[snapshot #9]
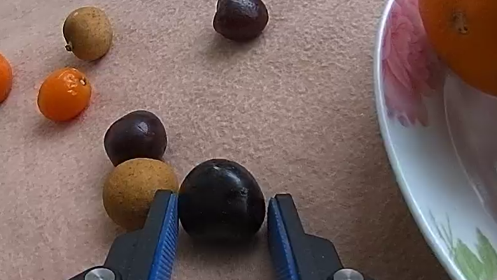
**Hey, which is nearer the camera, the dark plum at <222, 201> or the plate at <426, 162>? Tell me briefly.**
The plate, by the look of it.

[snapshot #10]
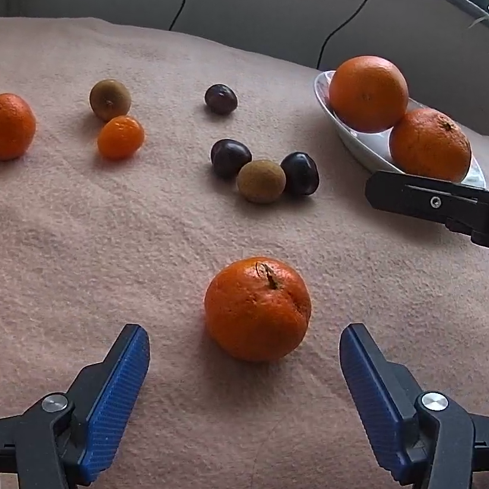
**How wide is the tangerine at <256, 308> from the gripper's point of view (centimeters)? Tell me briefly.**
4.0 cm or so.

